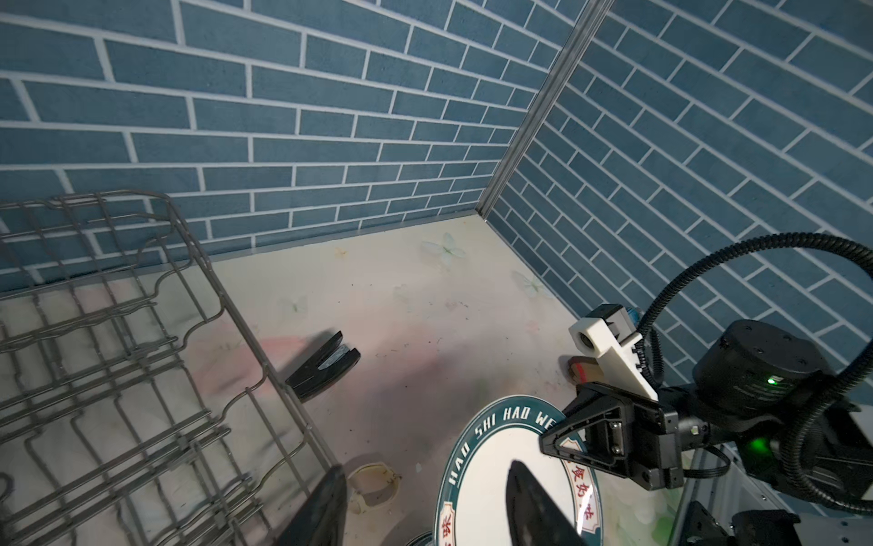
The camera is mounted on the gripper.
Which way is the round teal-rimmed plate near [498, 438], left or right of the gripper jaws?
Right

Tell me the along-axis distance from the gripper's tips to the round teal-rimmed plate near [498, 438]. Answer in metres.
0.111 m

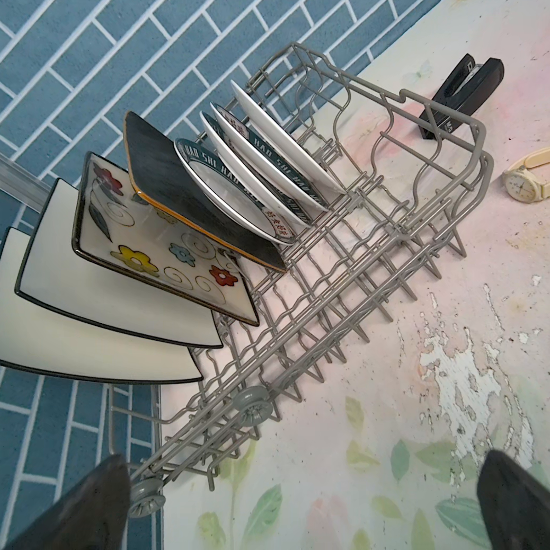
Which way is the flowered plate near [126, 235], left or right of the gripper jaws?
Left

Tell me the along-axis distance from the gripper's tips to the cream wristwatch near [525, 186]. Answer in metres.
0.244 m

